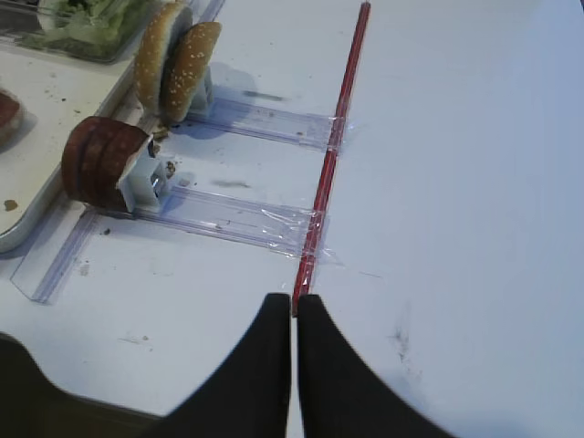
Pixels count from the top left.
> From the tips of the fingers, how far forward along the approach axis is the red strip? Answer in a sentence.
The remaining forward travel before the fingers are even with the red strip is 24.0 cm.
> Tell me the sideways offset of the red strip relative to the end effector. Answer in a sentence.
The sideways correction needed to align the end effector with the red strip is 2.5 cm right.
